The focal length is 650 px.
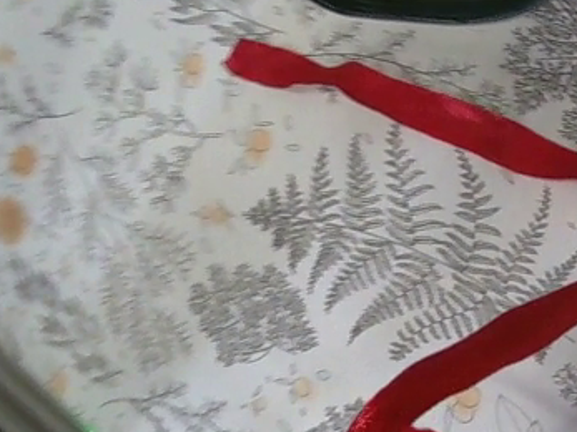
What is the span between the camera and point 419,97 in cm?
28.1

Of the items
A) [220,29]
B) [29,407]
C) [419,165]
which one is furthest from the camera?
[29,407]

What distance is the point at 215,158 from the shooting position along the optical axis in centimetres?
33.9

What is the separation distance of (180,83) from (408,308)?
0.553 feet

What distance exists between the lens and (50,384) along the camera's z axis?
0.398 meters

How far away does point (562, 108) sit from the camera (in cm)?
25.3

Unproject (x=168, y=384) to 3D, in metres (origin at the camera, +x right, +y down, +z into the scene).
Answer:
(-0.064, 0.091, 0.352)

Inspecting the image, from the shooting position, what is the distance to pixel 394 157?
289mm

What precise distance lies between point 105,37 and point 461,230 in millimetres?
230

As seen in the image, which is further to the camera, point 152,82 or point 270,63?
point 152,82

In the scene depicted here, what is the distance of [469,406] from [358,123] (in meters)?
0.135

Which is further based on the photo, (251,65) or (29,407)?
(29,407)

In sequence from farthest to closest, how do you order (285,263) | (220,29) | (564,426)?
(220,29)
(285,263)
(564,426)

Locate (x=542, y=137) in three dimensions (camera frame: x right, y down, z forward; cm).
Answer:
(10.3, -3.2, 25.6)

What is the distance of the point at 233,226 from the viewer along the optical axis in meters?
0.332

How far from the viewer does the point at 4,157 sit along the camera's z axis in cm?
42.0

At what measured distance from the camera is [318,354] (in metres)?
0.306

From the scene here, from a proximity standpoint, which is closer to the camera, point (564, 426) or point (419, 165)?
point (564, 426)

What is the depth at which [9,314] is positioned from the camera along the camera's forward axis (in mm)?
417

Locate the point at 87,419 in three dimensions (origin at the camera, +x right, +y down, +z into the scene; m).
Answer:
(-0.116, 0.118, 0.382)

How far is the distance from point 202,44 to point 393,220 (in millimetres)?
139

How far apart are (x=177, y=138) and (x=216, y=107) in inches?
1.16

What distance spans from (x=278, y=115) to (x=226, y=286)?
90 millimetres
